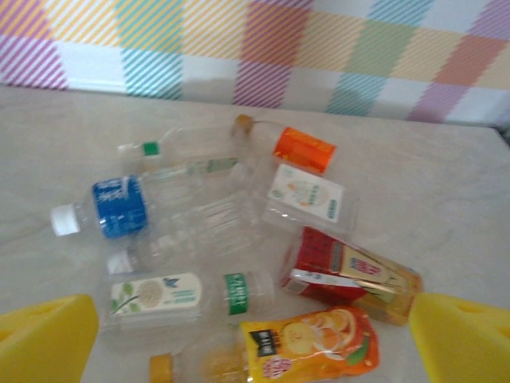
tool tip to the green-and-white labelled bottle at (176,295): 8.0 inches
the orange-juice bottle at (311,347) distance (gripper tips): 8.3 inches
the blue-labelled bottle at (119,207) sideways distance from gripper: left 5.3 inches
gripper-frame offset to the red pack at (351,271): right 4.0 inches; down 5.4 inches; forward 7.1 inches
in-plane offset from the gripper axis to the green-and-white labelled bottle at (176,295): left 2.6 inches; down 5.2 inches
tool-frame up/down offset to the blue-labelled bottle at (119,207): down 3.2 inches
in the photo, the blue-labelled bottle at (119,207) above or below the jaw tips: above
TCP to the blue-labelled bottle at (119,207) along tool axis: 8.3 inches
